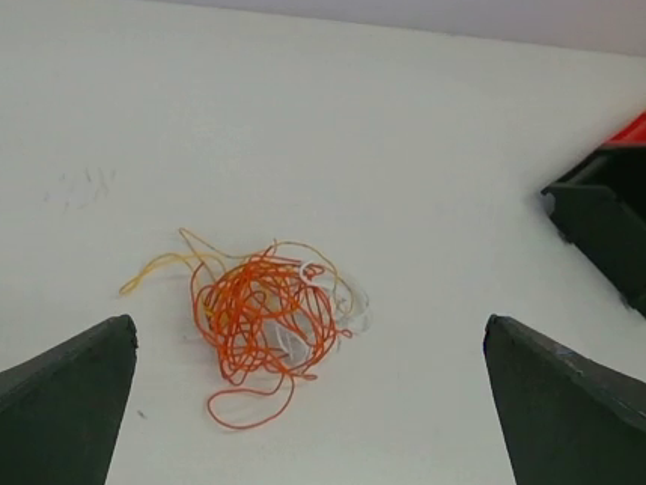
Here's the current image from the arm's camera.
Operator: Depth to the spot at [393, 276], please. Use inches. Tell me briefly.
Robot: From where the picture was taken, the spot at [393, 276] is about 20.8in away.
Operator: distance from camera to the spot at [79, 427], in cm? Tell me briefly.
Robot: Looking through the camera, the spot at [79, 427] is about 11.2cm away.
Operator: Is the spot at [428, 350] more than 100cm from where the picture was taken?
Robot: No.
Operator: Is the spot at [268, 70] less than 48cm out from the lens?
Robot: No.
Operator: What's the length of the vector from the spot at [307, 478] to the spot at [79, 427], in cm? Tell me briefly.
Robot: The estimated distance from the spot at [79, 427] to the spot at [307, 478] is 33.4cm.
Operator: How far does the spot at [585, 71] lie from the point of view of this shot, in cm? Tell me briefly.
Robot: The spot at [585, 71] is at a depth of 78.8cm.
